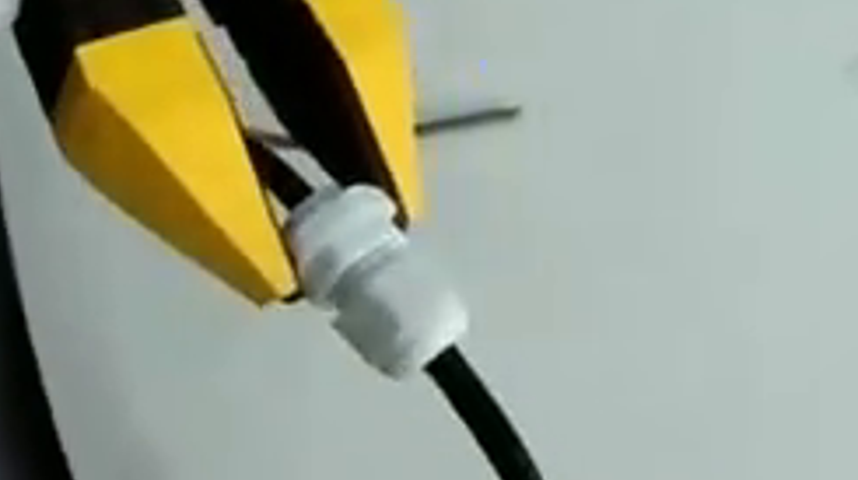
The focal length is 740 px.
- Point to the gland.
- [369, 271]
